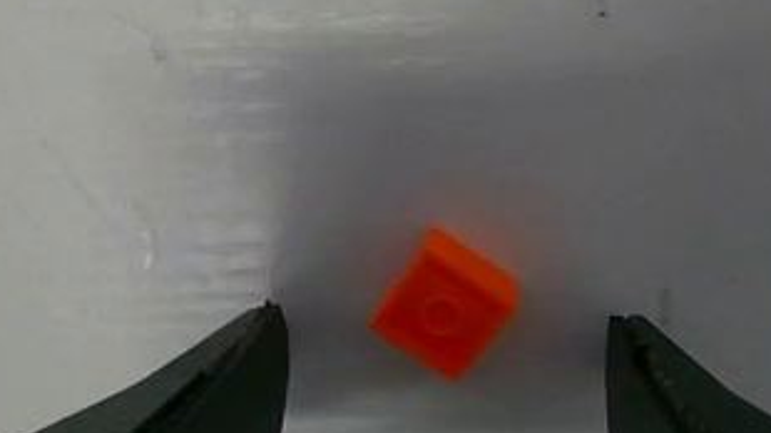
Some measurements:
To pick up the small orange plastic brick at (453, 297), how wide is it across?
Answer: 16 mm.
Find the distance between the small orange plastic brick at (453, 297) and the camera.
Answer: 148 mm.
